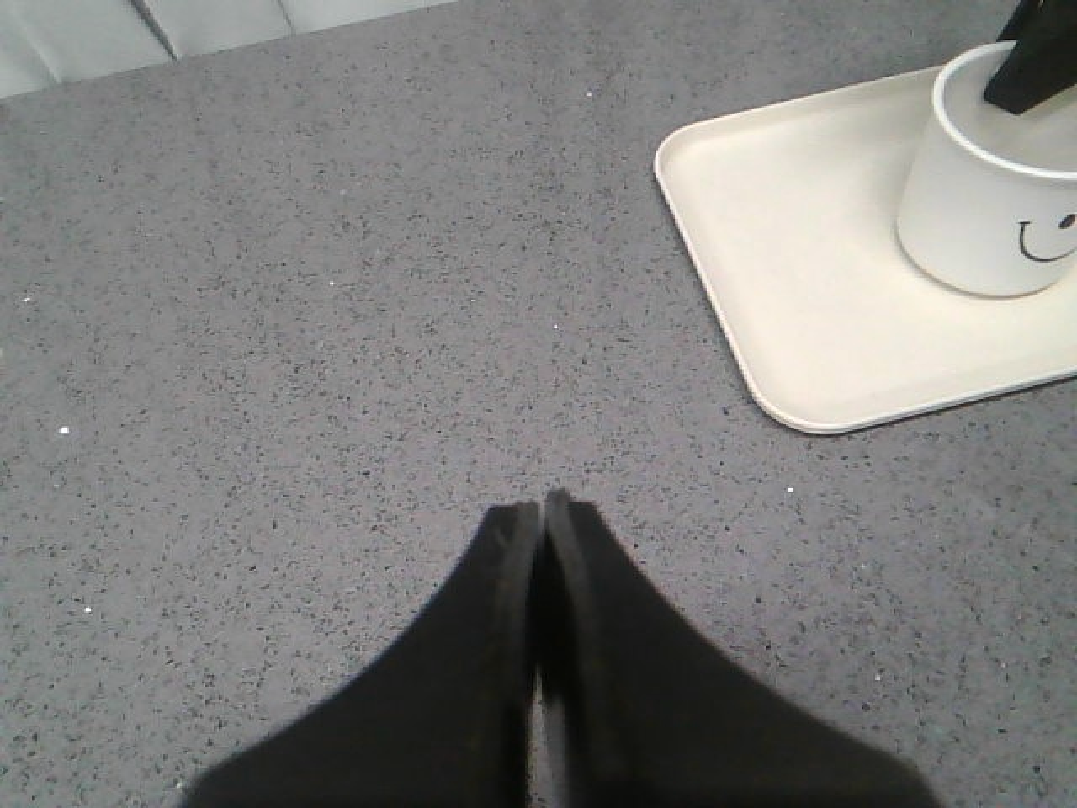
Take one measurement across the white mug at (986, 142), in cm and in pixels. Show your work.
True size ≈ 11.6 cm
Opposite edges: (986, 46), (986, 293)
Apparent size = 293 - 46 = 247 px
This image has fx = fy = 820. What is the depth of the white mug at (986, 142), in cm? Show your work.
Depth = focal length · true size / apparent size = 820 · 11.6 / 247 = 38.5 cm
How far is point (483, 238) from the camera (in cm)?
48.5
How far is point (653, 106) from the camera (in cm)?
53.5
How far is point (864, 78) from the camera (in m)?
0.53
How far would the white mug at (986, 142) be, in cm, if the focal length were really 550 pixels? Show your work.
Depth = focal length · true size / apparent size = 550 · 11.6 / 247 = 25.8 cm
